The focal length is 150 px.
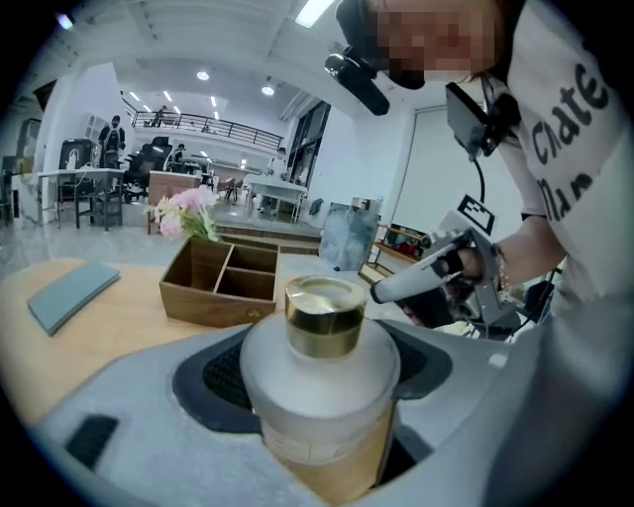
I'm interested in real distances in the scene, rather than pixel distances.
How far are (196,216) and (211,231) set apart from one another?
0.139 ft

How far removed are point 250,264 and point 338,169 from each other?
3.031 m

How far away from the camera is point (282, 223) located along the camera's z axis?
2723 millimetres

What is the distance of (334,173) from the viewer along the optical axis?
290.3cm

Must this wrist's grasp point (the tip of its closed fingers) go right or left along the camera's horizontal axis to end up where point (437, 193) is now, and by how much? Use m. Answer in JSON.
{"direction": "right", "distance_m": 1.475}

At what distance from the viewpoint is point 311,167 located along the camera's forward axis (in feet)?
14.519

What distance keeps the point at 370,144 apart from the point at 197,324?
285.8 centimetres

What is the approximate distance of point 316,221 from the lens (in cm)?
310.6

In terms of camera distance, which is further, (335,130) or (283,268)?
(335,130)

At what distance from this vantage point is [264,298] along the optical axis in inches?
10.77

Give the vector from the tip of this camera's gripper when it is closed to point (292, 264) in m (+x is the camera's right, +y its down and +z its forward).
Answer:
(-0.286, 0.142, 1.595)

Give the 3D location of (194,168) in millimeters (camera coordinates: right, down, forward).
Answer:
(-2712, -1766, 2525)

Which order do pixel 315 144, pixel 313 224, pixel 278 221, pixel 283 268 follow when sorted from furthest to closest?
pixel 315 144 > pixel 313 224 > pixel 278 221 > pixel 283 268

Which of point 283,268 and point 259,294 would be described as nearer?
point 259,294

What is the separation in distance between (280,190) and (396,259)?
254.0cm

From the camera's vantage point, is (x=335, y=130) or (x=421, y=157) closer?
(x=421, y=157)

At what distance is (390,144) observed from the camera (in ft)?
5.789

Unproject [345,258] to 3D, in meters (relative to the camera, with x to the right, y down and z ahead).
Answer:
(0.355, 0.136, 1.829)

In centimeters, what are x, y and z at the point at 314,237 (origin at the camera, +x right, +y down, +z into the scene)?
(-3.8, -18.9, 254.5)

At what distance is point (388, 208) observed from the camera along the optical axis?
75.02 inches

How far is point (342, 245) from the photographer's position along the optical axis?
178.7 cm

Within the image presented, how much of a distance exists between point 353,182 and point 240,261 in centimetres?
255.5

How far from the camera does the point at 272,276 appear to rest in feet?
0.854

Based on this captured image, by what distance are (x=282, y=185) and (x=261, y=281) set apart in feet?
9.494

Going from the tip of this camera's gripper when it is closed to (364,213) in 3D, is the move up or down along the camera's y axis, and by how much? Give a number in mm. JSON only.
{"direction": "up", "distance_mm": 467}

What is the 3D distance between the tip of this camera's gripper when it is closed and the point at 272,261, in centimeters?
22.5

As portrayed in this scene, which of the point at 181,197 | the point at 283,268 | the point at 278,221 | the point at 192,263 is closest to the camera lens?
the point at 181,197
